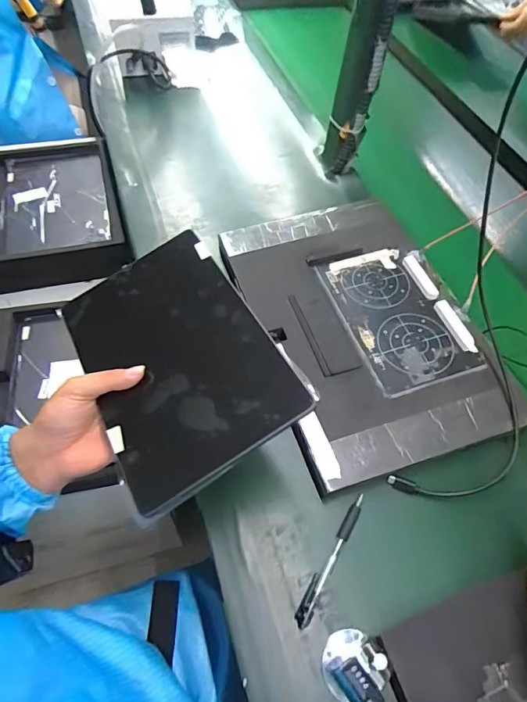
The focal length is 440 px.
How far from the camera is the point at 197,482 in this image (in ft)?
1.151

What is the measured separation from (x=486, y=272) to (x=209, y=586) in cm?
61.0

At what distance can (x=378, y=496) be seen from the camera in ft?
1.524

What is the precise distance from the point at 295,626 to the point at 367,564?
0.292ft

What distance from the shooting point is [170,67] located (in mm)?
840

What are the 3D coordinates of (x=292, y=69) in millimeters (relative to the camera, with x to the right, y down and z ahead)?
(74, -709, 1115)

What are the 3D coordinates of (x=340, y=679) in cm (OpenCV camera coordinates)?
(6.1, 25.9, 34.9)

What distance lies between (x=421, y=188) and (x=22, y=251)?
3.100 ft

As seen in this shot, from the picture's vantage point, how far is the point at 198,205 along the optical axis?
683 millimetres

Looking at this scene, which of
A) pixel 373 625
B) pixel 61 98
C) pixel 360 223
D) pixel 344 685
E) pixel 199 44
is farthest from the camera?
pixel 61 98

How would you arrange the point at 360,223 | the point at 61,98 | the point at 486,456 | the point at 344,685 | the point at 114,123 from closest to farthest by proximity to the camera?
the point at 344,685
the point at 486,456
the point at 360,223
the point at 114,123
the point at 61,98

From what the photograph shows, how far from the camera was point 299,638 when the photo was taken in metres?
0.397

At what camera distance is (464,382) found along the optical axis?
509 mm

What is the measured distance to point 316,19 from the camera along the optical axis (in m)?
1.087

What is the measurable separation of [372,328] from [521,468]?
0.219m

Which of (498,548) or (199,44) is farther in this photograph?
(199,44)

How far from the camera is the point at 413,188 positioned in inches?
45.38

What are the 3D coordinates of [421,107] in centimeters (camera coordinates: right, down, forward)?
(36.5, -56.2, 102.4)

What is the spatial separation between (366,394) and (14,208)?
25.40 inches

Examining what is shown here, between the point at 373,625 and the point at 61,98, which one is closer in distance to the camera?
the point at 373,625

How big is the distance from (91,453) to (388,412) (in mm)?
308

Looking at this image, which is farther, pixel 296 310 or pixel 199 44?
pixel 199 44

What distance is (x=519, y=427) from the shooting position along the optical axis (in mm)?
483
